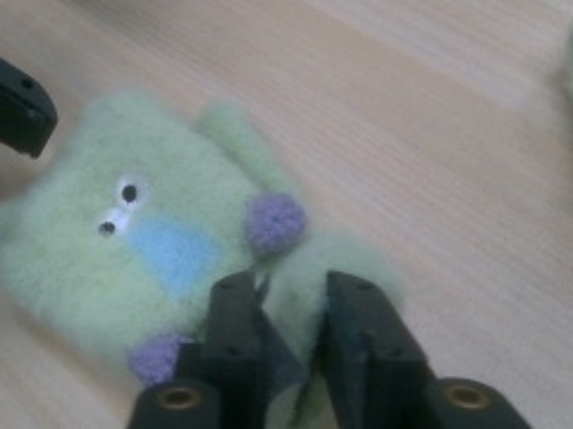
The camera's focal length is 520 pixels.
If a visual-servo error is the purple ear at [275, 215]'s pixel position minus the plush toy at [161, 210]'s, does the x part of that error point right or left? right
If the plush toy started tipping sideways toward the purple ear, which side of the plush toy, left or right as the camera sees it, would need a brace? right
